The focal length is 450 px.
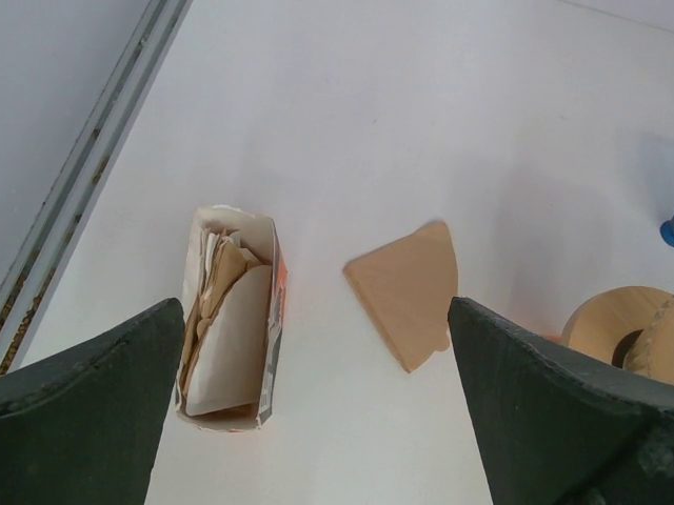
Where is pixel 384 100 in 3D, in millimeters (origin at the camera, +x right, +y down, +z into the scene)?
(52, -169, 503)

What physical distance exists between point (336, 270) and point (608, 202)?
309mm

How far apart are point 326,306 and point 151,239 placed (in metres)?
0.179

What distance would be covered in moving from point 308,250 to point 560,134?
32.1cm

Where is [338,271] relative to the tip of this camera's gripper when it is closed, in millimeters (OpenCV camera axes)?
(8, 0, 286)

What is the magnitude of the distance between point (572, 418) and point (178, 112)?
1.558ft

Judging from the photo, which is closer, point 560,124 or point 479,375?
point 479,375

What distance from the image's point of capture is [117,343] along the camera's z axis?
101mm

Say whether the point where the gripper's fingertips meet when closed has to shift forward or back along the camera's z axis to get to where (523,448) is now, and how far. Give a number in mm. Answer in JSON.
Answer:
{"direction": "back", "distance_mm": 51}

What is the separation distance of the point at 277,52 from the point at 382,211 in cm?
22.1

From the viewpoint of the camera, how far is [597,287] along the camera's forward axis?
0.464 meters

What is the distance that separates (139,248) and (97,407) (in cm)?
35.9

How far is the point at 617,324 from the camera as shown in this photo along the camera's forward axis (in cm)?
30.0

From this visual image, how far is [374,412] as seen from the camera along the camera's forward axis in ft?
1.312

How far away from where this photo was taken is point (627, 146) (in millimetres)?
524

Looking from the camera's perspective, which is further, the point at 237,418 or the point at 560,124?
the point at 560,124

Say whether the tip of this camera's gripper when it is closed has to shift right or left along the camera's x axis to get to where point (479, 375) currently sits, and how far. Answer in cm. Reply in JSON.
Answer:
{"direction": "right", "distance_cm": 4.6}

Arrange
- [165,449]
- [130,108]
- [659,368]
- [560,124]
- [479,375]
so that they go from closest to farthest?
[479,375] < [659,368] < [165,449] < [130,108] < [560,124]

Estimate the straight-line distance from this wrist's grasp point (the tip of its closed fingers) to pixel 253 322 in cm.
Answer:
18.2

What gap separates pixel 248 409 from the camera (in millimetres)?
305

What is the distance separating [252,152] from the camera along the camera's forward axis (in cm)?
46.4

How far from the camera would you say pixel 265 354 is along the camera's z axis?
31.1cm

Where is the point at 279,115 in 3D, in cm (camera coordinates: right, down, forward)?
(-6.2, -14.7, 48.2)

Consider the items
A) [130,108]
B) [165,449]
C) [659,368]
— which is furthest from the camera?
[130,108]

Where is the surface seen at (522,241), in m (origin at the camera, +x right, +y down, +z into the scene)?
(0.190, -0.011, 0.470)

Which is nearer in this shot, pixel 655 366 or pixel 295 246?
pixel 655 366

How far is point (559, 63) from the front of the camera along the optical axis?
551 mm
